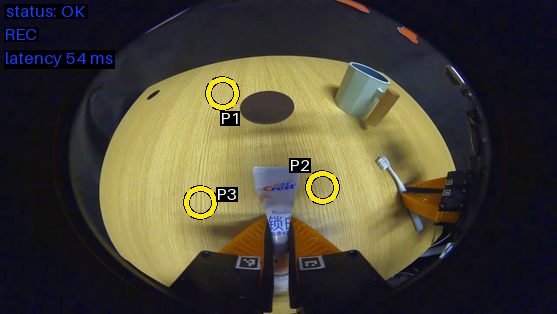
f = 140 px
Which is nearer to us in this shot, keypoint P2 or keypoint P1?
Keypoint P2.
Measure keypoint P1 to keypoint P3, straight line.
~23.4cm.
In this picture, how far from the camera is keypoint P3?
~15.5cm.
